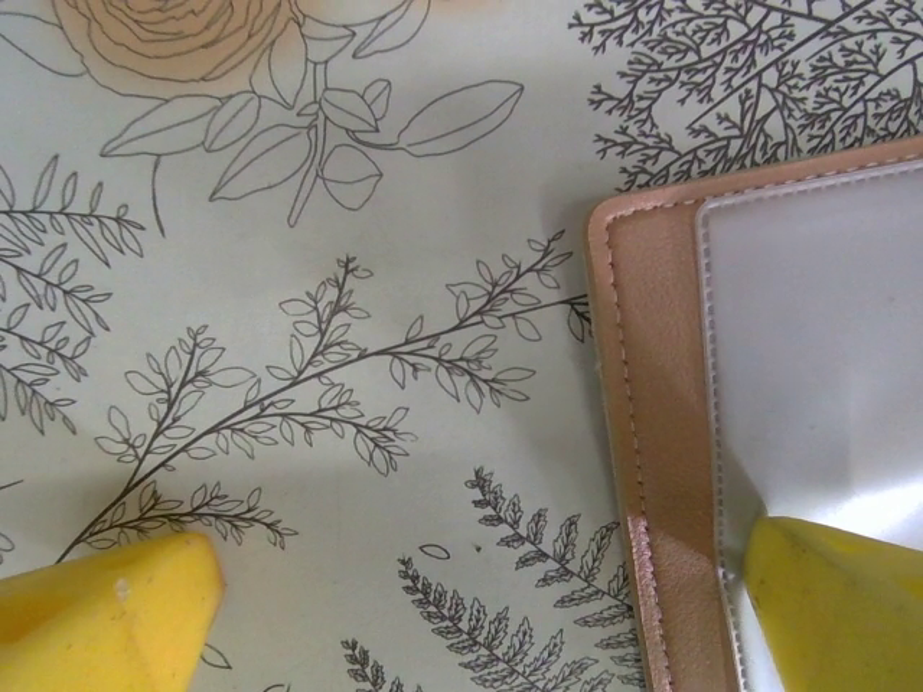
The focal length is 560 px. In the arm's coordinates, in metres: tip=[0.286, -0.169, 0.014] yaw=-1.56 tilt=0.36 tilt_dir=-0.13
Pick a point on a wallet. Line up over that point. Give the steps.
Wallet: pixel (757, 294)
Spot straight below the gripper: (476, 549)
Gap right in the image ≈ 0.044 m
Gap up in the image ≈ 0.042 m
Image right, in the arm's axes = (cos(yaw), sin(yaw)) = (cos(-1.56), sin(-1.56)) = (0.011, -1.000)
Image up, in the arm's axes = (-sin(yaw), cos(yaw)) = (1.000, 0.011)
Move = gap right × image right + gap up × image up = 0.044 × (0.011, -1.000) + 0.042 × (1.000, 0.011) = (0.042, -0.044) m
Target = tip + move = (0.286, -0.169) + (0.042, -0.044) = (0.328, -0.213) m
Length of the move = √(0.042² + (-0.044)²) = 0.061 m
Lined up before the move (within 0.02 m)? 0.061 ≥ 0.02, so no
